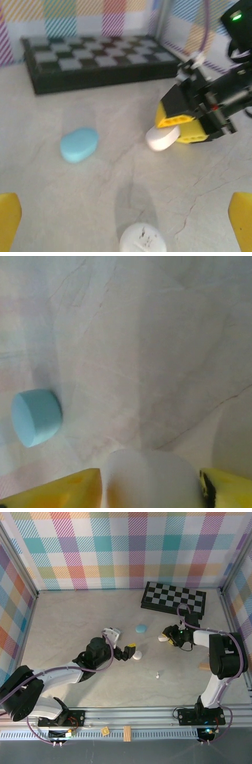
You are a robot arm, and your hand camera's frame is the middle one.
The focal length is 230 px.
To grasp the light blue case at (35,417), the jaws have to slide left.
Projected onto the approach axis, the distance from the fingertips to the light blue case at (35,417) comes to 7.1 cm.
